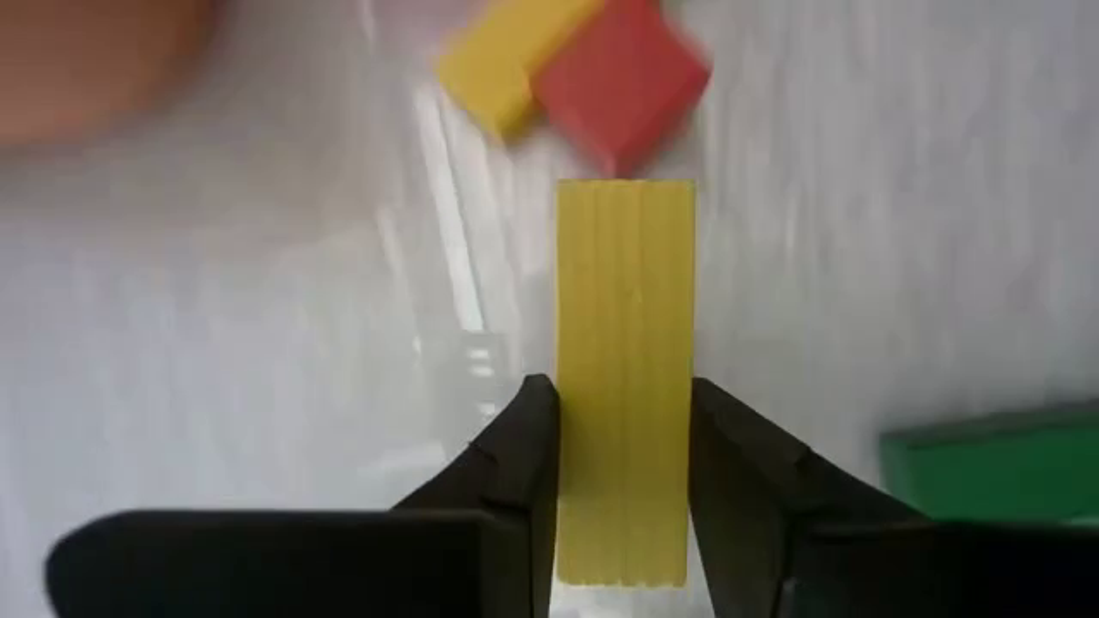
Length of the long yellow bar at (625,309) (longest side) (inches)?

2.7in.

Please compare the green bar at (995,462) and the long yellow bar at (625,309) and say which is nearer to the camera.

The long yellow bar.

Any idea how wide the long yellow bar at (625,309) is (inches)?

0.9in.

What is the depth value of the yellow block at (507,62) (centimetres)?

13.5cm.

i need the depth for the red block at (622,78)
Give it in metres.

0.120m.

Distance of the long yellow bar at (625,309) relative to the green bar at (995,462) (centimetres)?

10.7cm.

